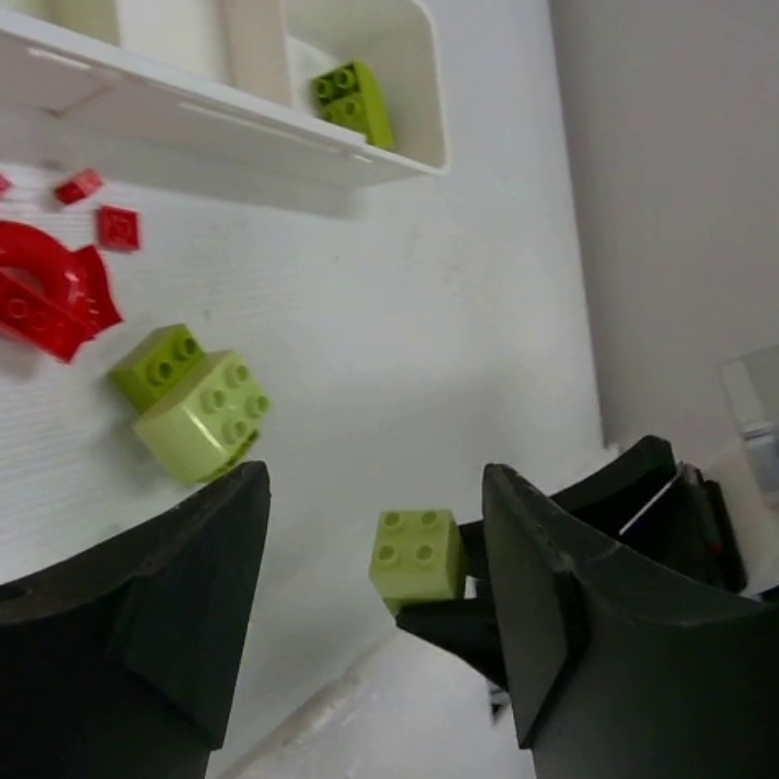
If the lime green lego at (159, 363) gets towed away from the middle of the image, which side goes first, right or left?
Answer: left
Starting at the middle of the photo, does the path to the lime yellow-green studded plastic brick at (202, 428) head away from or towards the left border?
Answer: towards
